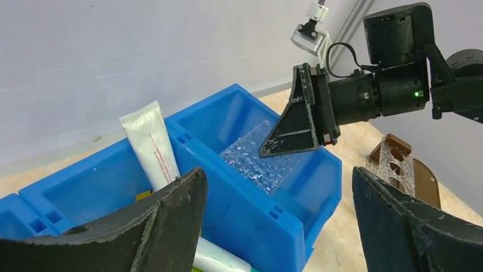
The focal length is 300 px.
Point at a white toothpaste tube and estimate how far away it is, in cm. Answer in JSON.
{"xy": [143, 123], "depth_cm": 31.5}
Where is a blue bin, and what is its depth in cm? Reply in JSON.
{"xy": [10, 219], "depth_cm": 23.2}
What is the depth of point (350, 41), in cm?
84.7
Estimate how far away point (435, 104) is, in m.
0.305
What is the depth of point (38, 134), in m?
0.385
